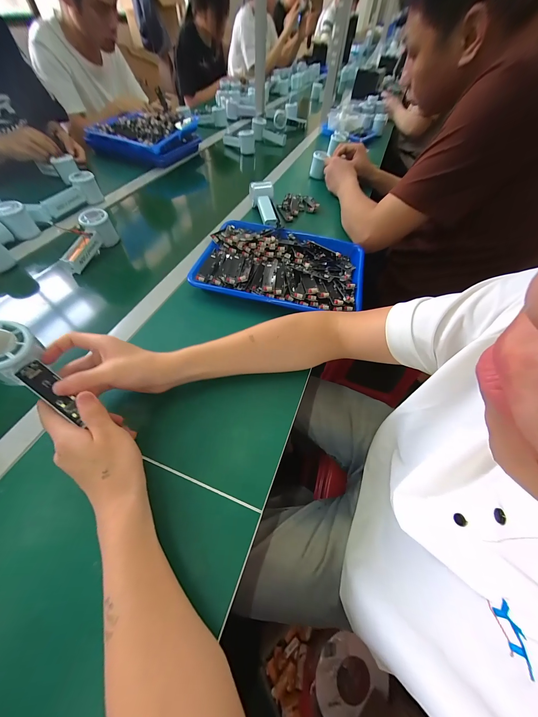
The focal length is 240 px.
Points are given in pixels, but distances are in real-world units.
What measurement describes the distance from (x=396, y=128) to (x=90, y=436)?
1625 millimetres

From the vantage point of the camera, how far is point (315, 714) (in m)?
0.54

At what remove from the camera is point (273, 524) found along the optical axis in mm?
414

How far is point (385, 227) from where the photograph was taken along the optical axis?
0.53 m

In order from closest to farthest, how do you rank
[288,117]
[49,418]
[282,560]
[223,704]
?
1. [223,704]
2. [49,418]
3. [282,560]
4. [288,117]

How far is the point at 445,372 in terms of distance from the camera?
0.26 m

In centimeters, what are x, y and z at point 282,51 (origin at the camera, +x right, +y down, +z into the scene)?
(8.4, -192.3, 151.7)

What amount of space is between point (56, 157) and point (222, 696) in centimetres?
108.4

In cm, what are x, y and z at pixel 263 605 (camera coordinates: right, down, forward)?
(-0.8, 36.7, 36.0)

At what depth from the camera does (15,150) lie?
637mm

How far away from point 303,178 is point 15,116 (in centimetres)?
87.6

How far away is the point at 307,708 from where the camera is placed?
1.789ft

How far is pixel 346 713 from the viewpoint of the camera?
0.51 meters

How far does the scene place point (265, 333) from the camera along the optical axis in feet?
1.13

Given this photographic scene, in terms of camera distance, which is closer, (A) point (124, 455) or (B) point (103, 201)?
(A) point (124, 455)

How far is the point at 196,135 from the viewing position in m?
0.84

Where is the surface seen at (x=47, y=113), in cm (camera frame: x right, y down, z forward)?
(-71.1, -78.5, 77.7)

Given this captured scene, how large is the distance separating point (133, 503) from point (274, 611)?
30.0cm

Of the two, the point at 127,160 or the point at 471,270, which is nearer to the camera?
the point at 471,270

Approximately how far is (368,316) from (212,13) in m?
1.99

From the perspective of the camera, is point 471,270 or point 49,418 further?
point 471,270

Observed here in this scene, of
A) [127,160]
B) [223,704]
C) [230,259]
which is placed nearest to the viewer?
[223,704]

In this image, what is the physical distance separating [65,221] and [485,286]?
879 mm
